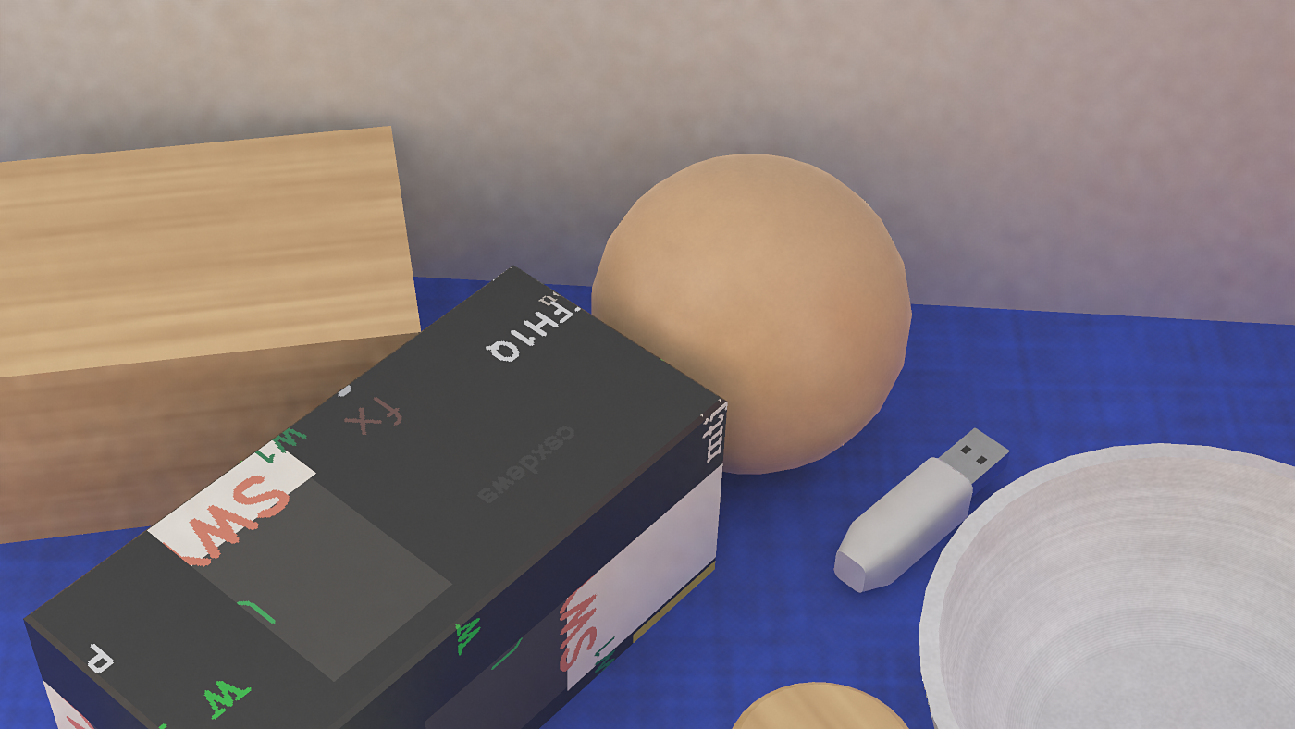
(1) Depth reading at the surface at (514, 325)? Answer in cm.
Solution: 33.3
(2) Between the ball at (763, 301) and the plug at (918, 512), how far is it? Answer in cm.
Solution: 5.0
(3) Length of the straight line joining the surface at (1249, 580) and the surface at (290, 436)? Answer in cm.
Solution: 16.1
(4) what's the real distance the surface at (514, 325) to the surface at (45, 525)
Answer in cm.
Solution: 9.3
(5) distance camera the plug at (918, 512)
Answer in cm.
Solution: 35.0
